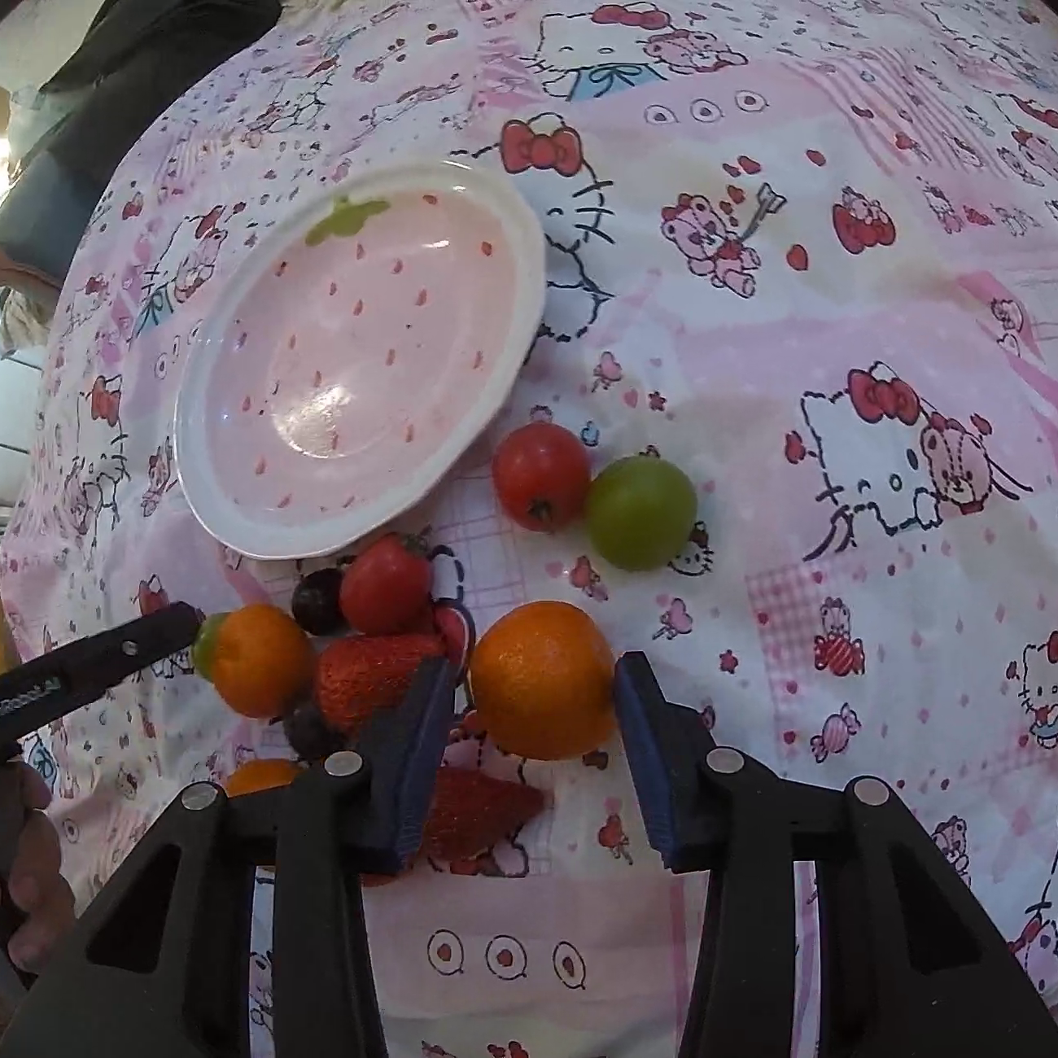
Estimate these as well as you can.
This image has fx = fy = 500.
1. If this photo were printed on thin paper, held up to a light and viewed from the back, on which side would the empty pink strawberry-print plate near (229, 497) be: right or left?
right
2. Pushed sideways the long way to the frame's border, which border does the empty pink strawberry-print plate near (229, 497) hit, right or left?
right
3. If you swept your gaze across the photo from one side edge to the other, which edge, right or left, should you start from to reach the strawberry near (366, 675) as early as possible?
left
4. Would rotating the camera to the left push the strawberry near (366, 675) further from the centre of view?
no
